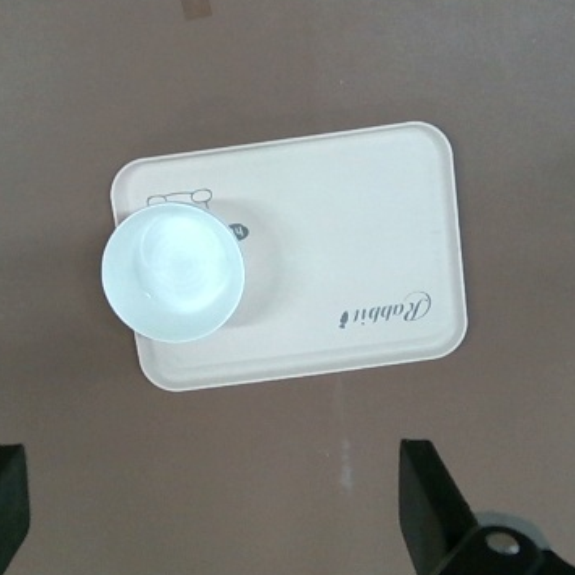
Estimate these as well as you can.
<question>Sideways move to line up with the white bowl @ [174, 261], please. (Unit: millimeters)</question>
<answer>left by 64 mm</answer>
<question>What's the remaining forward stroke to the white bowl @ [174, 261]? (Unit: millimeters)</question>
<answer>398 mm</answer>
